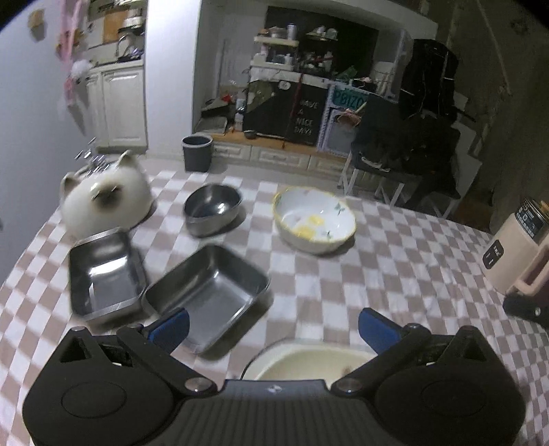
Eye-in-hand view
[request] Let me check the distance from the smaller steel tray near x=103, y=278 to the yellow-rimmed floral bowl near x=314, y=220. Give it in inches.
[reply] approximately 14 inches
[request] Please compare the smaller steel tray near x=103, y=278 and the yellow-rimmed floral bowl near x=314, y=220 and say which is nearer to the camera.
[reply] the smaller steel tray
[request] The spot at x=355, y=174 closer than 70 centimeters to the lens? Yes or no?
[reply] no
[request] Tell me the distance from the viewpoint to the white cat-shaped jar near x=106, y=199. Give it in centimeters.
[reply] approximately 31 centimeters
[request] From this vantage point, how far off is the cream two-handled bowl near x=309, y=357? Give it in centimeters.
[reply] approximately 22 centimeters
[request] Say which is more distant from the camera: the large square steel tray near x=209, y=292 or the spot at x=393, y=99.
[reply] the spot at x=393, y=99
